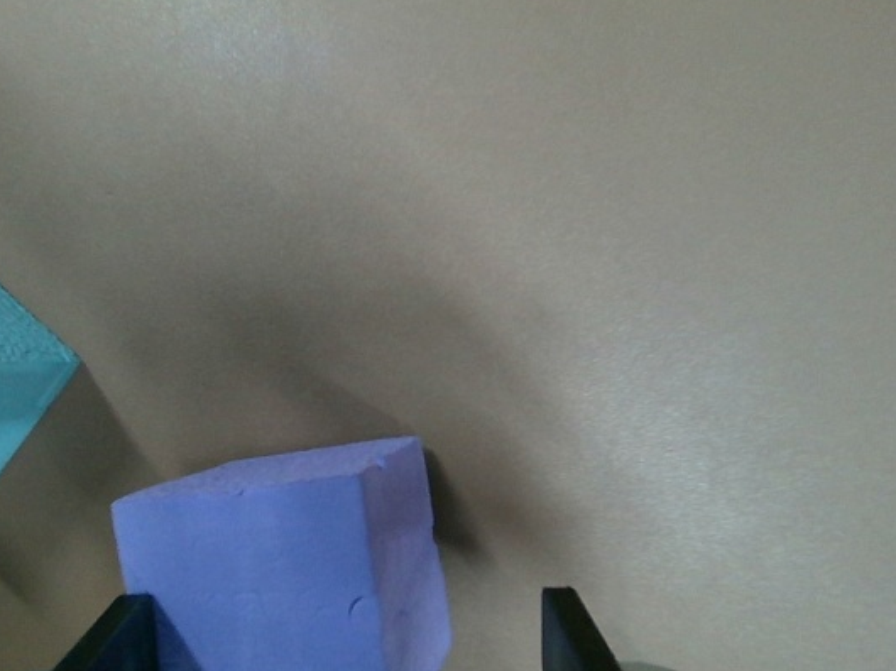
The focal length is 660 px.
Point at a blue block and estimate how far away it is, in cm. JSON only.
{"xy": [291, 570], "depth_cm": 13.3}
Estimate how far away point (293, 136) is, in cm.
19.2
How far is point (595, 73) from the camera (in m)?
0.18
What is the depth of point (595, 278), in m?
0.18
